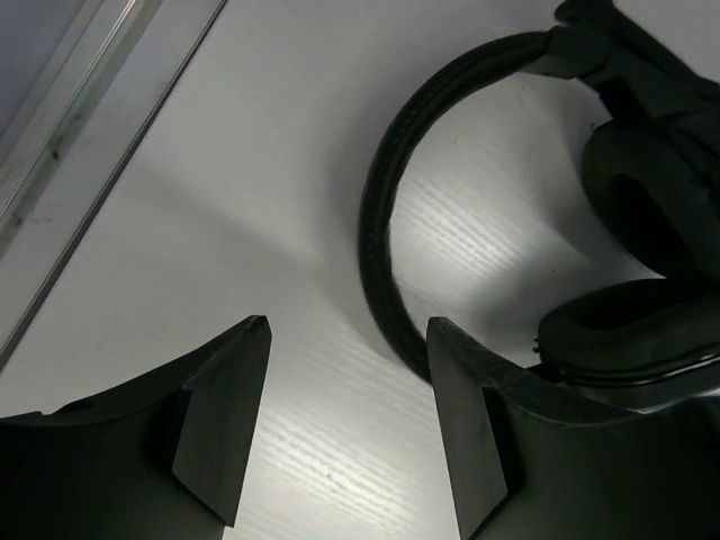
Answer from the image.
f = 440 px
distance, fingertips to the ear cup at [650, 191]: 13.1 cm.
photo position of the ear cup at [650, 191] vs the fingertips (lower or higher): Higher.
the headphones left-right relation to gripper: Right.
